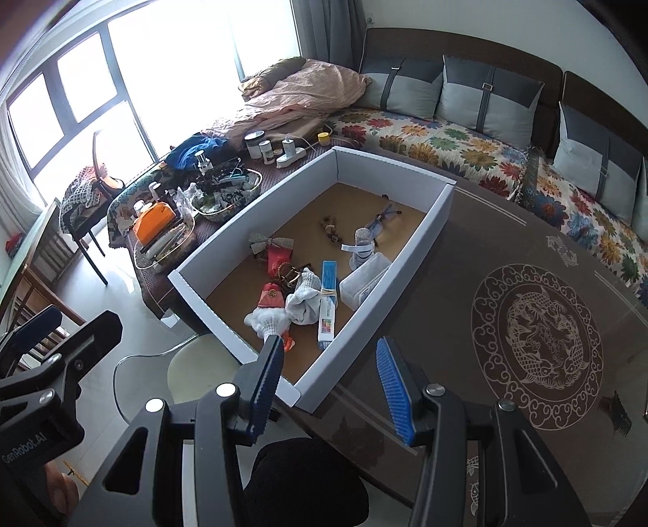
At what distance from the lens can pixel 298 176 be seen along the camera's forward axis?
52.6cm

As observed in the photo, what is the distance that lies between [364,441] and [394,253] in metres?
0.343

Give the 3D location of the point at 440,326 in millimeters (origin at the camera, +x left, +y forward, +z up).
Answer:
(-187, 380, -80)

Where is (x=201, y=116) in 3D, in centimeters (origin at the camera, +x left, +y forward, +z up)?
(161.2, 237.9, 205.0)

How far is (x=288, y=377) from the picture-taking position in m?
0.360

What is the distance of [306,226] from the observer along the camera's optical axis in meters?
0.553

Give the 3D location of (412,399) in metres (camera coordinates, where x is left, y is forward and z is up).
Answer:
(-0.029, 0.074, -0.041)

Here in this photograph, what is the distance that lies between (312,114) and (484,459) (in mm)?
1370

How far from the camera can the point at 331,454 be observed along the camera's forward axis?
0.906 ft

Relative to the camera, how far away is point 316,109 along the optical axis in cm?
108.0

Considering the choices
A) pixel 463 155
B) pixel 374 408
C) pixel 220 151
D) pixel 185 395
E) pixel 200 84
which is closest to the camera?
pixel 374 408

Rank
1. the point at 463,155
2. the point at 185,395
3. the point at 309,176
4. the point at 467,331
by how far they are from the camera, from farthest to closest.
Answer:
the point at 463,155
the point at 185,395
the point at 309,176
the point at 467,331

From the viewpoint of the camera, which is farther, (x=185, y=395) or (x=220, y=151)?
(x=220, y=151)

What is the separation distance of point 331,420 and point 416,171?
49.4 cm

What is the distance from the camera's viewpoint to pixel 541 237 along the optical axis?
458 millimetres

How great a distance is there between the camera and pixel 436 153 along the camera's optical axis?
2.862 ft

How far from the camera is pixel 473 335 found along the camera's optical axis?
1.179ft

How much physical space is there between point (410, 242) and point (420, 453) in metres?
0.311

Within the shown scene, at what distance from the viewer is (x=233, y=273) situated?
0.497 metres

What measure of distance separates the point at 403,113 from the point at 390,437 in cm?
148.3

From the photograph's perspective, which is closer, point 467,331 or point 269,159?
point 467,331

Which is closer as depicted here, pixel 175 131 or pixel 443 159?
pixel 443 159

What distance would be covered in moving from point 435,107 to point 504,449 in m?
1.573
